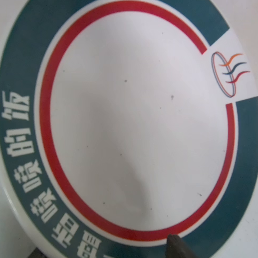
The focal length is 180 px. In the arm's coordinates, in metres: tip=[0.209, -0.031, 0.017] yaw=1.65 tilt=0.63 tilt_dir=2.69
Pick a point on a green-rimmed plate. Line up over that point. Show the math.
Green-rimmed plate: at (136, 131)
Where the gripper would land: (106, 241)
Gap right in the image ≈ 0.020 m
Gap up in the image ≈ 0.060 m
Image right, in the arm's axes = (cos(yaw), sin(yaw)) = (cos(1.65), sin(1.65)) = (-0.079, 0.997)
Image up, in the arm's axes = (-sin(yaw), cos(yaw)) = (-0.997, -0.079)
Move = gap right * image right + gap up * image up = 0.020 * (-0.079, 0.997) + 0.060 * (-0.997, -0.079) = (-0.061, 0.015) m
Target = tip + move = (0.209, -0.031) + (-0.061, 0.015) = (0.148, -0.016) m
Distance to move = sqrt((-0.061)^2 + 0.015^2) = 0.063 m
Lined up already (within 0.02 m)? 0.063 >= 0.02, so no
